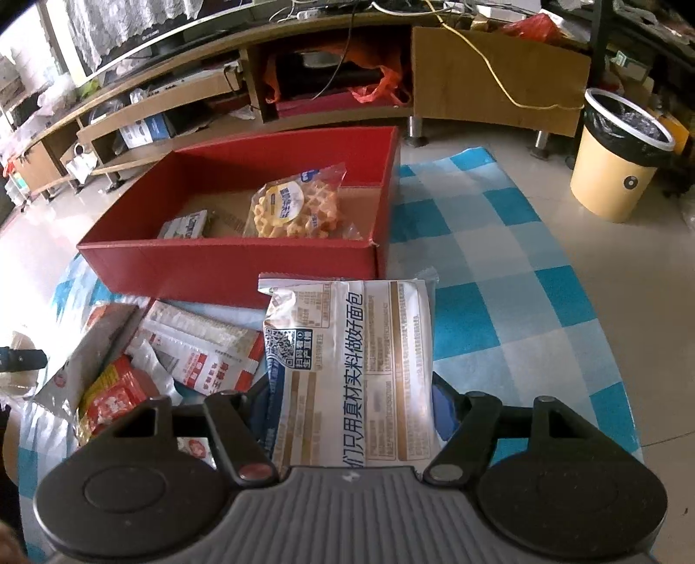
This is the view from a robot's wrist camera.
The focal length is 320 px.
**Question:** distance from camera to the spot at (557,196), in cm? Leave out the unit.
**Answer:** 68.0

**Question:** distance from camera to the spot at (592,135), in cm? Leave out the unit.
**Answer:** 51.2

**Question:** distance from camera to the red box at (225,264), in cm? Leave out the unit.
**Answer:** 20.5

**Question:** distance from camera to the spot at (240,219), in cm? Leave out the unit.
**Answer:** 32.4

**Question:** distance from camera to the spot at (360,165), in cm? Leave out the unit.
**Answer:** 31.8

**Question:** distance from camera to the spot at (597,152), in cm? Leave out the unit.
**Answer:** 52.1

